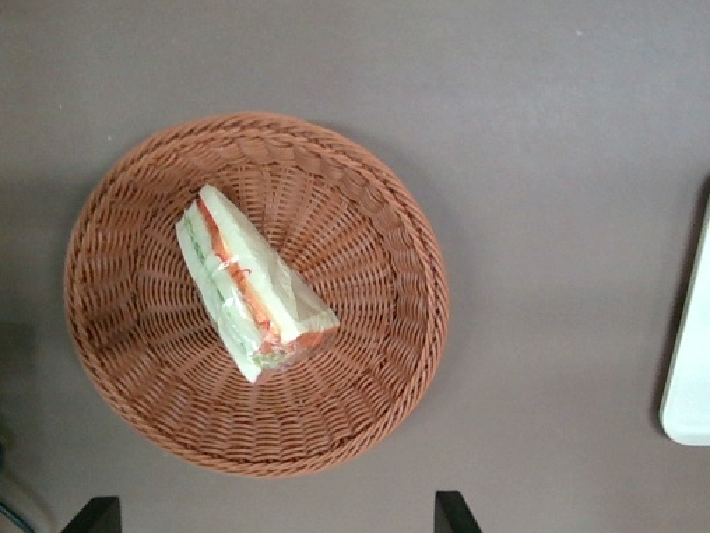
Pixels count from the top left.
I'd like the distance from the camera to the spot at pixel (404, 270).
The camera is separated from the spot at pixel (404, 270) by 17.1 inches.
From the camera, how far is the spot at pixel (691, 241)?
Seen from the camera, the spot at pixel (691, 241) lies at a depth of 18.1 inches.
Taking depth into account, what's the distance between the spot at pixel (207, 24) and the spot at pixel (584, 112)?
As the crow flies, the spot at pixel (207, 24) to the spot at pixel (584, 112) is 11.7 inches.
